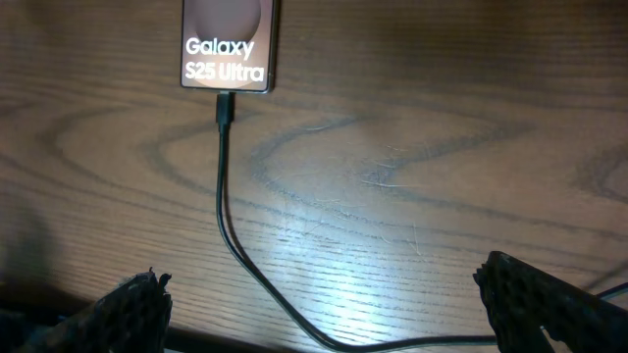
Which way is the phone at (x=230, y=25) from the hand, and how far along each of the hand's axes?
2.5in left, then 2.9in up, then 7.7in forward
